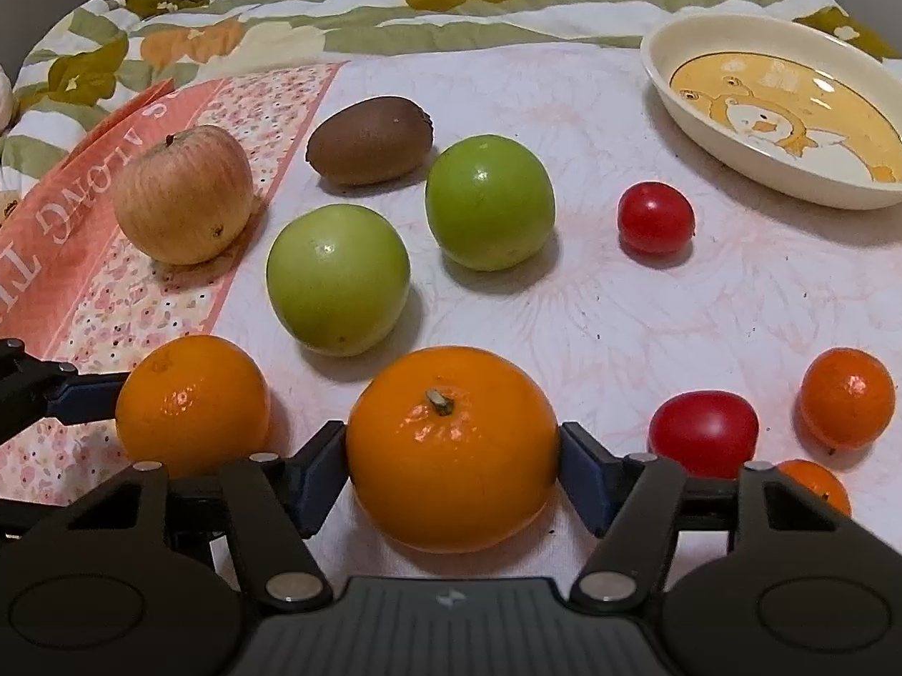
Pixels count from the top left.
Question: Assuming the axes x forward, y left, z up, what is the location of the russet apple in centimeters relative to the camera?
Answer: (21.8, 11.9, 4.6)

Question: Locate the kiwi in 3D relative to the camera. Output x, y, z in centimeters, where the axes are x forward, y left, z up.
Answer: (25.2, 3.7, 8.0)

